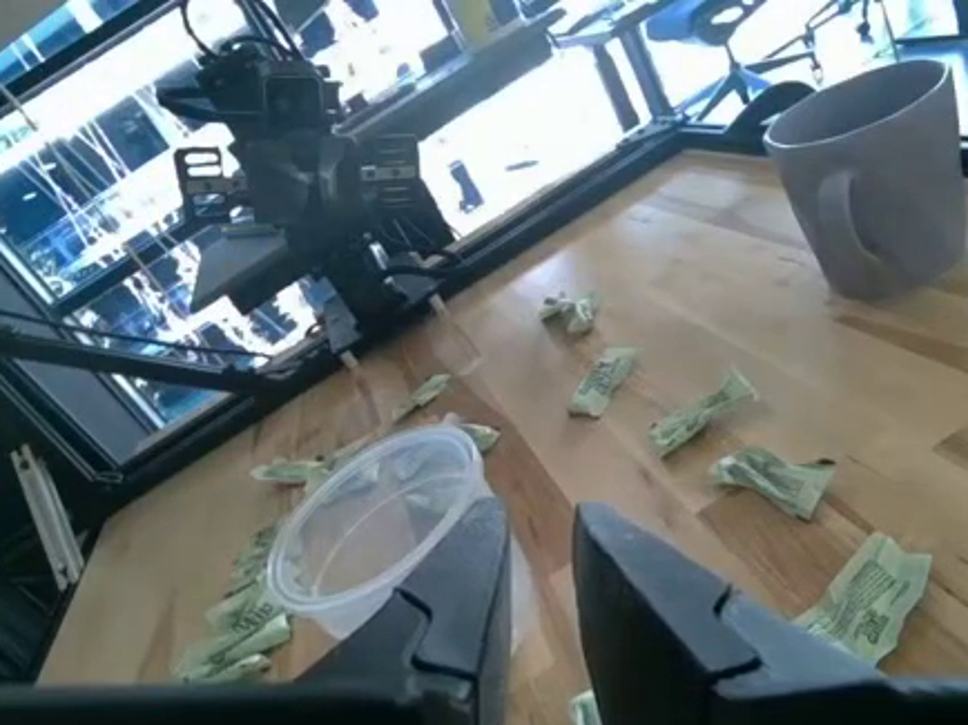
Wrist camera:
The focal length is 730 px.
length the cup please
4.7 inches

